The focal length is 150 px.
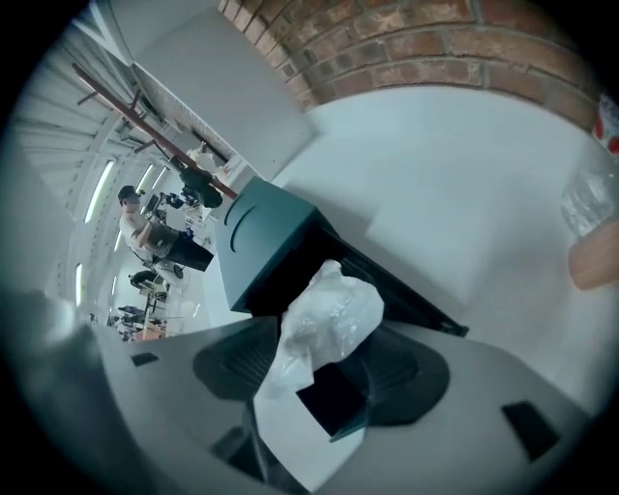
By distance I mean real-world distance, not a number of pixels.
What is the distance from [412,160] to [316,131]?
33.6cm

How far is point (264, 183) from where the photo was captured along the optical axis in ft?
0.81

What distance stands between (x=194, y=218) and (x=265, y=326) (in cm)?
416.4

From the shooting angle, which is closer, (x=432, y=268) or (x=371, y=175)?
(x=432, y=268)

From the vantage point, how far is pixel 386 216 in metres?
0.18

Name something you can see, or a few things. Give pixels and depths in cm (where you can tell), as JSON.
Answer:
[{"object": "dark teal rectangular box", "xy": [259, 242], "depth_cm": 17.1}, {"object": "crumpled white plastic wad", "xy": [329, 314]}]

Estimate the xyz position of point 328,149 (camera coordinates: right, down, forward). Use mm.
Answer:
(36, -240, 321)

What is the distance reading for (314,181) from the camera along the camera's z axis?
288 millimetres

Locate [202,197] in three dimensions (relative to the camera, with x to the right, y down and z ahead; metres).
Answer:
(-0.457, -0.200, 0.501)

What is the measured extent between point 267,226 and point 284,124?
0.36 metres

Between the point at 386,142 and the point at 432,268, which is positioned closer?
the point at 432,268

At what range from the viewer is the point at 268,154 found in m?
0.36

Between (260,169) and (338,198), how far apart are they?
0.27 meters

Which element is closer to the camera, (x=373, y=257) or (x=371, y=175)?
(x=373, y=257)

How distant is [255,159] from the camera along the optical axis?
34.2cm

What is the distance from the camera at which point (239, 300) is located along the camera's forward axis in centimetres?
14.8

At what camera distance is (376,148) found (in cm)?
23.8

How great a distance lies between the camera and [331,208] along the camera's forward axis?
231 millimetres
